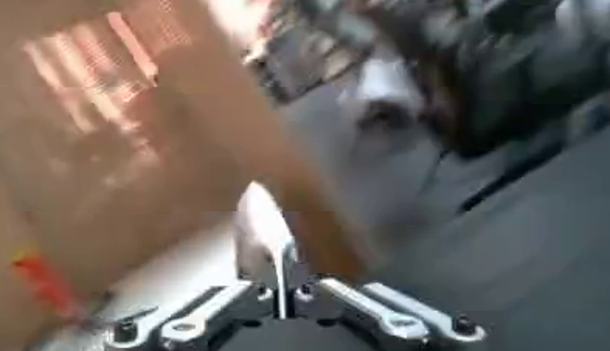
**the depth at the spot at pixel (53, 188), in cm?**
132.2 cm

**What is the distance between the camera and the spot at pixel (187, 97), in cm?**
131.5 cm

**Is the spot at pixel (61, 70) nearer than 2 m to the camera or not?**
yes

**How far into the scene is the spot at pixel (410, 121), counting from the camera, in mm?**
3578 mm

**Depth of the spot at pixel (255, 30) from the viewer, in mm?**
6712 mm

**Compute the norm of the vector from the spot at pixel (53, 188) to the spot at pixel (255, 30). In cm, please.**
573.7 cm

